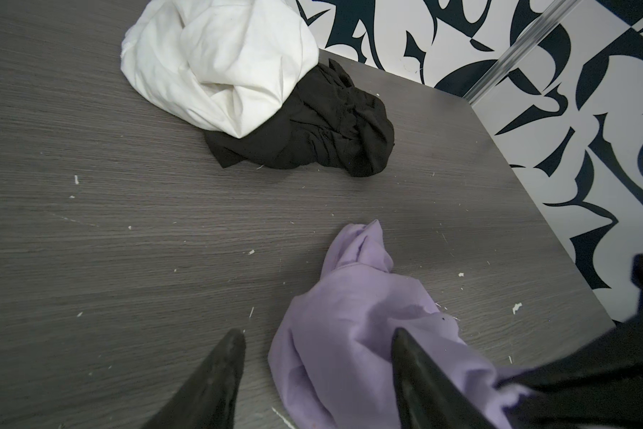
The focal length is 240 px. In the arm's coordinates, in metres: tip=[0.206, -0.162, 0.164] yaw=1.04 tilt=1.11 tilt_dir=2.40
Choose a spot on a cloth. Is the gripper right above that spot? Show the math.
Cloth: at (216, 59)
Where the gripper would land: (244, 367)
Offset right in the picture ≈ -0.087 m
Offset up in the picture ≈ 0.270 m
Picture right, in the arm's axes = (cos(yaw), sin(yaw)) = (cos(1.04), sin(1.04)) = (0.506, 0.862)
Picture up, in the arm's axes = (-sin(yaw), cos(yaw)) = (-0.862, 0.506)
Move = offset right × picture right + offset up × picture up = -0.087 × (0.506, 0.862) + 0.270 × (-0.862, 0.506) = (-0.277, 0.062) m
New position = tip + move = (0.206, -0.162) + (-0.277, 0.062) = (-0.071, -0.100) m
Distance to move = √((-0.277)² + 0.062²) = 0.284 m
Lined up (within 0.02 m)? 0.284 ≥ 0.02, so no
